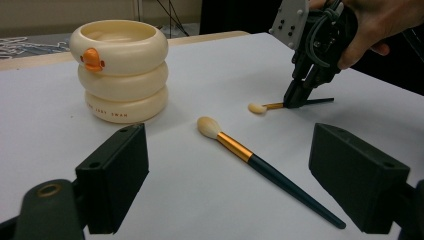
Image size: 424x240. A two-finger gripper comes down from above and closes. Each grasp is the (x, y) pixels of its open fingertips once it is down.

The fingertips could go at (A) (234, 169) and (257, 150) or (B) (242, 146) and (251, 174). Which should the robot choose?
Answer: A

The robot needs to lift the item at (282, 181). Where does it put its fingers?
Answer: [[249, 176], [266, 160]]

